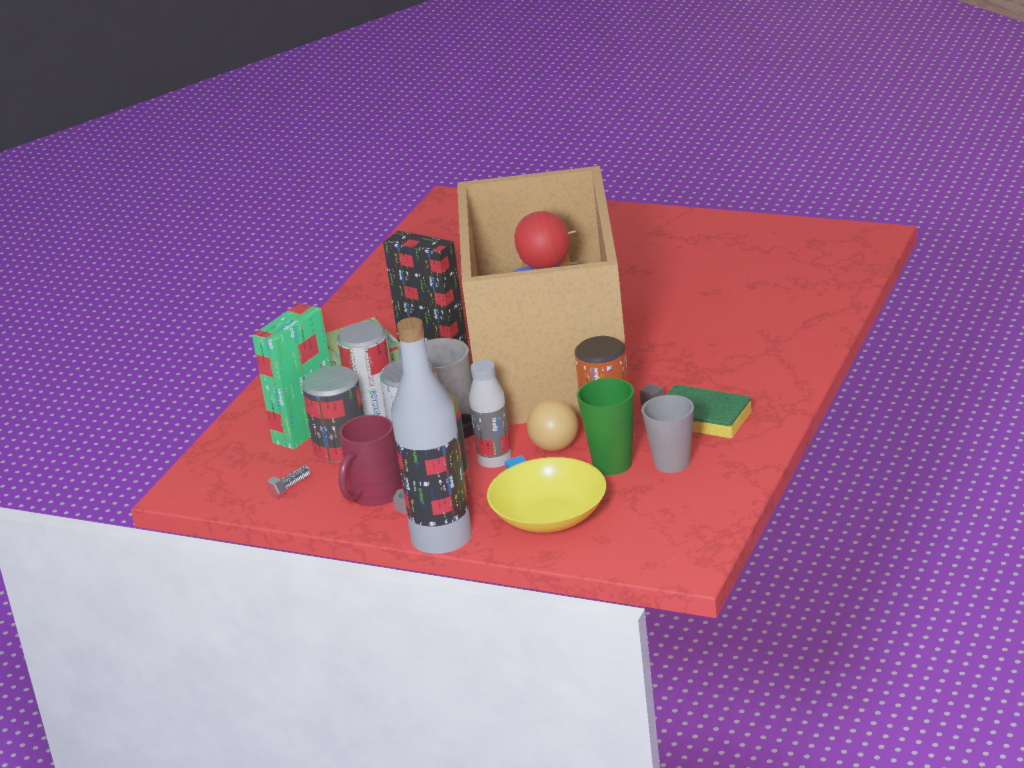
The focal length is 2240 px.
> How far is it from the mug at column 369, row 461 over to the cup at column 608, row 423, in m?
approx 0.30 metres
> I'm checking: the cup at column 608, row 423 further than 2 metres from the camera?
Yes
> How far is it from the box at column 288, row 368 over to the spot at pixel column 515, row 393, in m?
About 0.30 metres apart.
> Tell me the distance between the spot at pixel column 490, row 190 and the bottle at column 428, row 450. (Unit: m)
They're about 0.58 metres apart.
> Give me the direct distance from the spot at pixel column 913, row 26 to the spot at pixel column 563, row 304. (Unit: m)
My estimate is 3.19 metres.
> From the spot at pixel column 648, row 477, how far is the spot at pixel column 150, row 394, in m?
Around 1.98 metres, point to point.
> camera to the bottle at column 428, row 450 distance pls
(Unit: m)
2.66 metres or so.
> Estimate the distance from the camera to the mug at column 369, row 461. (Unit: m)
2.80 metres or so.
